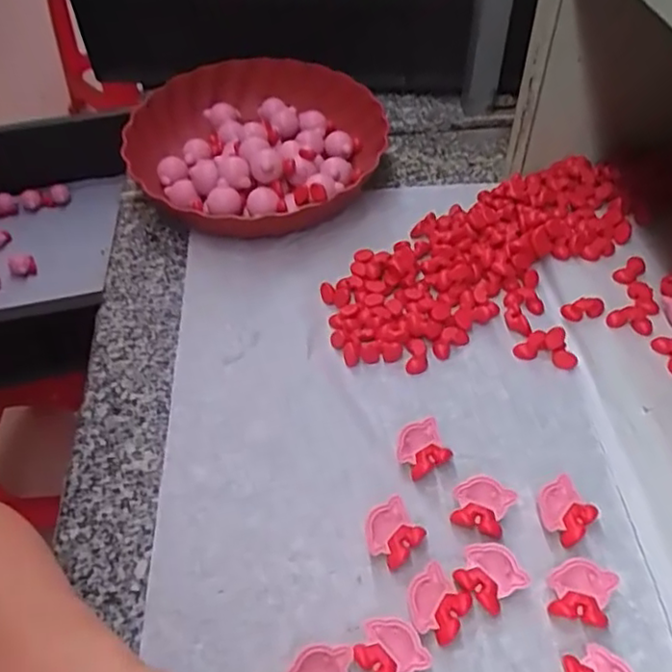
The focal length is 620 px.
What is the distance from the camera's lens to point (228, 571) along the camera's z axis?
37.5 cm

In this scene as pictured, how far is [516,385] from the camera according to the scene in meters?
0.460

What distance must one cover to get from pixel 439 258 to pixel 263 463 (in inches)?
8.87

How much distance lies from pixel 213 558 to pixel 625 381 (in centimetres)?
30.7

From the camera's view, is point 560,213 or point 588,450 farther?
point 560,213

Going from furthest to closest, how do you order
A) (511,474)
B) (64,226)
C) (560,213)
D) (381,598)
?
(64,226)
(560,213)
(511,474)
(381,598)

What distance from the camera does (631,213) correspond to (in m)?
0.550

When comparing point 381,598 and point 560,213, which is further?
point 560,213

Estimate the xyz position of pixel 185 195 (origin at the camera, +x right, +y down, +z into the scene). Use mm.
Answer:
(-142, -132, 587)

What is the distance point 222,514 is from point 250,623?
0.224 feet

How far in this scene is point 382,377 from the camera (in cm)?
46.9

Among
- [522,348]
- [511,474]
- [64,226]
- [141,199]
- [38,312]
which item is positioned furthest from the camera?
[64,226]

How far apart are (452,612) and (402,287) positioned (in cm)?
25.1

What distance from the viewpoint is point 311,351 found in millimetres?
481

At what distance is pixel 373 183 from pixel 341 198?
0.084 meters

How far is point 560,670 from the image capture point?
0.341 m

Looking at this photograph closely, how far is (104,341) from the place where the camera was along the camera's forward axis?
495 millimetres

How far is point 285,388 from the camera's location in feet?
1.513

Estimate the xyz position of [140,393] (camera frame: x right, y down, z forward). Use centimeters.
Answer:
(-14.5, 4.3, 46.4)

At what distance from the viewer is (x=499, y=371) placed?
18.46 inches

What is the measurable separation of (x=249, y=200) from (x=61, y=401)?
0.468 metres

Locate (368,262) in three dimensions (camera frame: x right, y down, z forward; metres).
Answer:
(0.027, -0.062, 0.522)

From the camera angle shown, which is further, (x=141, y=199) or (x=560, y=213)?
(x=141, y=199)
